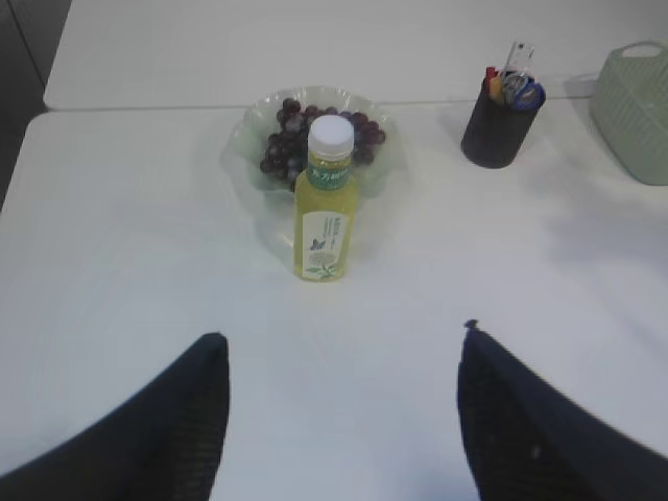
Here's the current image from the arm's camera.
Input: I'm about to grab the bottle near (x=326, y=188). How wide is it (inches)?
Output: 2.3
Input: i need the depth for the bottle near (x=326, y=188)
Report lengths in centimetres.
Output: 47.8
